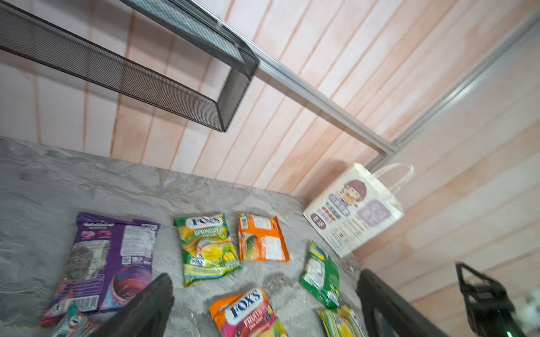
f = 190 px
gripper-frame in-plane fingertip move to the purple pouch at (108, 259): 0.262 metres left, 0.177 metres down.
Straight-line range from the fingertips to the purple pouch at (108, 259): 0.353 metres.
